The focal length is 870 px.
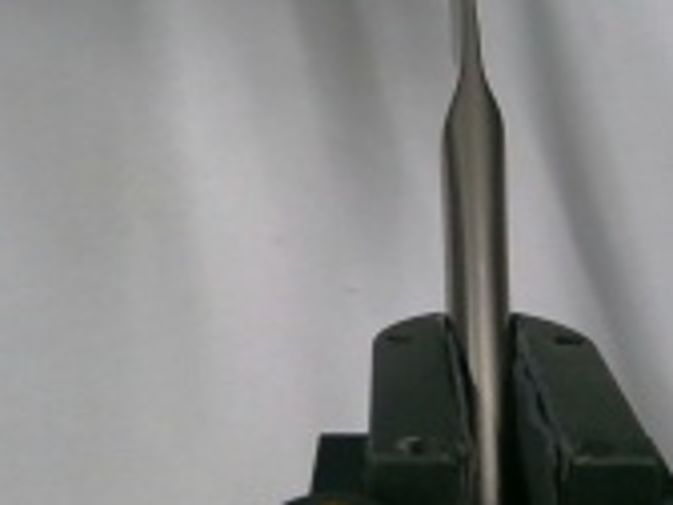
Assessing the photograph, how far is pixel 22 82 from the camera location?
0.777 ft

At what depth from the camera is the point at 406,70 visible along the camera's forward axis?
22.0 centimetres

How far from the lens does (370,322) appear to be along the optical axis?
184mm

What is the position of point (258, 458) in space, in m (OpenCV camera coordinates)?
(-0.015, 0.041, 0.172)

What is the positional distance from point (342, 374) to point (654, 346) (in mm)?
64

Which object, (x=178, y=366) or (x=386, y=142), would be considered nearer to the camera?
(x=178, y=366)

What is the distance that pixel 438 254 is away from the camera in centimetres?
19.0

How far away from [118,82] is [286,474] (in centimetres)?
11.7

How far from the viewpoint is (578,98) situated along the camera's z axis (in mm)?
207

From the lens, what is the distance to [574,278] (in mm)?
182

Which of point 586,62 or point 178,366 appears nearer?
point 178,366

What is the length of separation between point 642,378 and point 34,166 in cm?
15.2

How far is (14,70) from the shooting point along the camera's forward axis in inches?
9.44

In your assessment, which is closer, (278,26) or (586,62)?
(586,62)

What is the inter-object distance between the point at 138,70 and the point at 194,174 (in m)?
0.04

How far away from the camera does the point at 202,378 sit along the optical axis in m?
0.18

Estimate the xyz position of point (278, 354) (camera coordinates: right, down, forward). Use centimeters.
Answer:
(-1.2, 2.2, 18.3)
